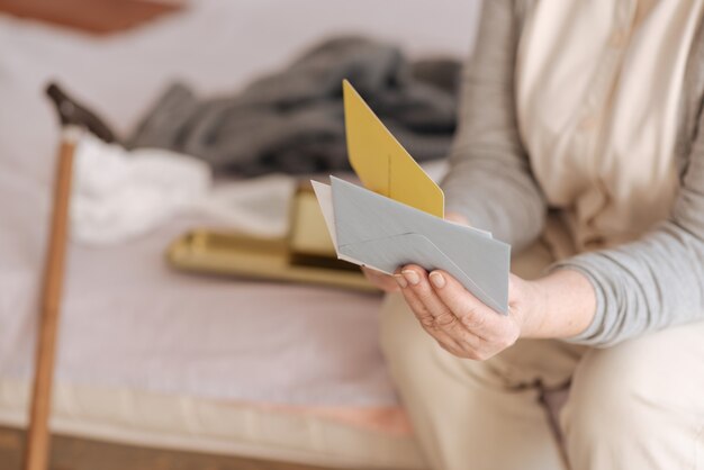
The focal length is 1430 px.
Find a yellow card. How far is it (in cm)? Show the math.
Location: (386, 159)
Edges: (342, 83), (440, 217)
Apparent span = √((440 - 342)² + (217 - 83)²) = 166 px
True span ≈ 16.4 cm
Depth = focal length × true span / apparent span = 1430 × 16.4 / 166 = 141.3 cm
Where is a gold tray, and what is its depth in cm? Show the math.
Location: (272, 253)
Edges: (167, 251), (360, 271)
Apparent span = √((360 - 167)² + (271 - 251)²) = 194 px
True span ≈ 29.1 cm
Depth = focal length × true span / apparent span = 1430 × 29.1 / 194 = 214.5 cm
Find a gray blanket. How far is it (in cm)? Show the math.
Location: (308, 111)
Edges: (128, 138), (454, 89)
Apparent span = √((454 - 128)² + (138 - 89)²) = 330 px
True span ≈ 57.2 cm
Depth = focal length × true span / apparent span = 1430 × 57.2 / 330 = 247.9 cm
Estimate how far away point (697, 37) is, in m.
1.624
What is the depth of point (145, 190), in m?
2.316
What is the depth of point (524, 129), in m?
1.827
